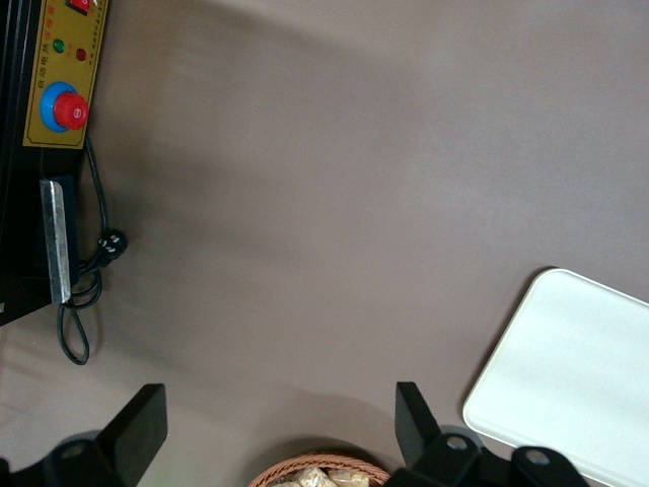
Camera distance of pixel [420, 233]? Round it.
~51 cm
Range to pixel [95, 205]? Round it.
~53 cm
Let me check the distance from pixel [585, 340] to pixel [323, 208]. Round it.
~39 cm
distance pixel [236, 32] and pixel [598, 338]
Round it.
~61 cm
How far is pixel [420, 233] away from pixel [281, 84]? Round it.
~26 cm
